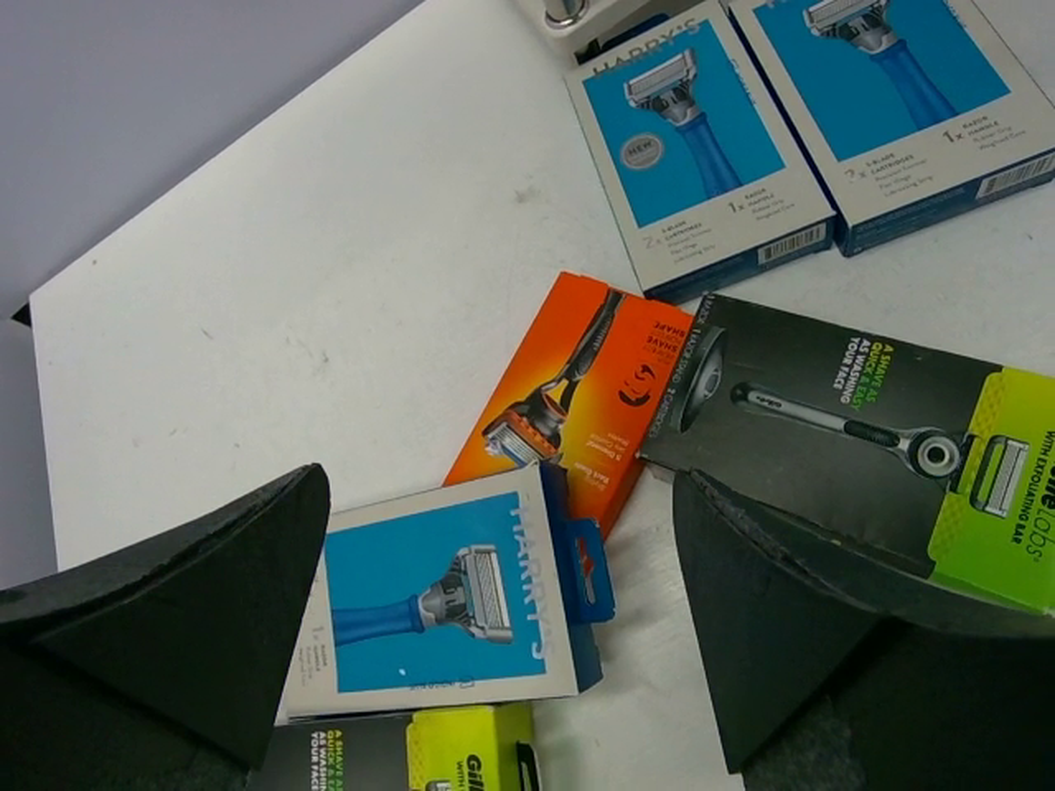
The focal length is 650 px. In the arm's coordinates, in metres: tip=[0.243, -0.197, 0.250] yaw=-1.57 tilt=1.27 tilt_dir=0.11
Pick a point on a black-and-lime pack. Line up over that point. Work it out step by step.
Black-and-lime pack: at (910, 454)
Spot straight below the gripper: (664, 580)
Gap right in the image ≈ 0.120 m
Gap up in the image ≈ 0.045 m
Image right, in the arm's axes = (cos(yaw), sin(yaw)) = (cos(-1.57), sin(-1.57)) = (0.001, -1.000)
Image up, in the arm's axes = (-sin(yaw), cos(yaw)) = (1.000, 0.001)
Move = gap right × image right + gap up × image up = 0.120 × (0.001, -1.000) + 0.045 × (1.000, 0.001) = (0.045, -0.120) m
Target = tip + move = (0.243, -0.197) + (0.045, -0.120) = (0.288, -0.317) m
Distance to move = √(0.045² + (-0.120)²) = 0.128 m
Already lined up (within 0.02 m)? 0.128 ≥ 0.02, so no
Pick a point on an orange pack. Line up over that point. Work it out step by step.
Orange pack: at (577, 396)
Spot straight below the gripper: (664, 580)
Gap right in the image ≈ -0.040 m
Gap up in the image ≈ 0.103 m
Image right, in the arm's axes = (cos(yaw), sin(yaw)) = (cos(-1.57), sin(-1.57)) = (0.001, -1.000)
Image up, in the arm's axes = (-sin(yaw), cos(yaw)) = (1.000, 0.001)
Move = gap right × image right + gap up × image up = -0.040 × (0.001, -1.000) + 0.103 × (1.000, 0.001) = (0.103, 0.040) m
Target = tip + move = (0.243, -0.197) + (0.103, 0.040) = (0.346, -0.157) m
Distance to move = √(0.103² + 0.040²) = 0.110 m
Already lined up (within 0.02 m)? 0.110 ≥ 0.02, so no
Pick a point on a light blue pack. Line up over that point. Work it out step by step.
Light blue pack: at (920, 119)
Spot straight below the gripper: (664, 580)
Gap right in the image ≈ 0.162 m
Gap up in the image ≈ 0.237 m
Image right, in the arm's axes = (cos(yaw), sin(yaw)) = (cos(-1.57), sin(-1.57)) = (0.001, -1.000)
Image up, in the arm's axes = (-sin(yaw), cos(yaw)) = (1.000, 0.001)
Move = gap right × image right + gap up × image up = 0.162 × (0.001, -1.000) + 0.237 × (1.000, 0.001) = (0.237, -0.162) m
Target = tip + move = (0.243, -0.197) + (0.237, -0.162) = (0.480, -0.359) m
Distance to move = √(0.237² + (-0.162)²) = 0.287 m
Already lined up (within 0.02 m)? 0.287 ≥ 0.02, so no
